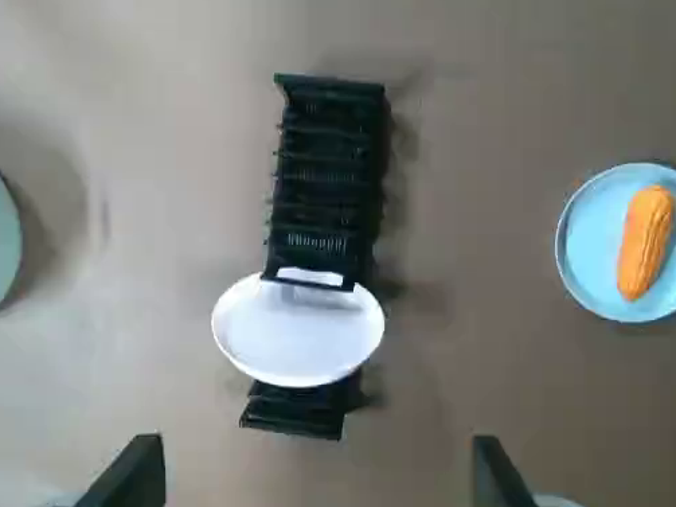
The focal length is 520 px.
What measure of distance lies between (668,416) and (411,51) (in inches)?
21.43

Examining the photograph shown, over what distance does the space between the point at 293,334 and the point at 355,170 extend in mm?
199

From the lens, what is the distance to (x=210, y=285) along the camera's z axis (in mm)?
665

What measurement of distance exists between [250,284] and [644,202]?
451mm

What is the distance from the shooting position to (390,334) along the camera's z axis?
649 mm

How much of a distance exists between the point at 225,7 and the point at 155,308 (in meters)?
0.383

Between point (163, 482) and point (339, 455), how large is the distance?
56.3 centimetres

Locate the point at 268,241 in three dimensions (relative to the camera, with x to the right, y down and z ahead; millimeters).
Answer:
(-81, -14, 610)

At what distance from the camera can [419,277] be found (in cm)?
63.8

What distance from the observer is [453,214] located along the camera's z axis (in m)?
0.626

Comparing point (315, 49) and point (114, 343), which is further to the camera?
point (114, 343)

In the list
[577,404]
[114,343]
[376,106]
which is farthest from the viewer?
[114,343]

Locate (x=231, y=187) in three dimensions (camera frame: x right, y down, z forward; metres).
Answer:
(-0.131, -0.082, 0.649)

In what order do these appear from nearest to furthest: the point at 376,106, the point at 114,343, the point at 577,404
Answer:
the point at 376,106, the point at 577,404, the point at 114,343

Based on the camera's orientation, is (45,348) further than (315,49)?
Yes

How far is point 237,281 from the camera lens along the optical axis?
2.169ft

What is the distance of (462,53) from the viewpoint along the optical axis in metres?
0.606

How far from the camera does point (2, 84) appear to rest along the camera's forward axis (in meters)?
0.661

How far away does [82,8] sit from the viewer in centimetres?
64.2

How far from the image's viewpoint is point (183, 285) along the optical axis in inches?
26.32

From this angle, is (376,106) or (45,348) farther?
(45,348)

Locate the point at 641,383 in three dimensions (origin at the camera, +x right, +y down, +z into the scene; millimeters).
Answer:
(374, 161, 626)

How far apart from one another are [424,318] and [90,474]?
49.9cm
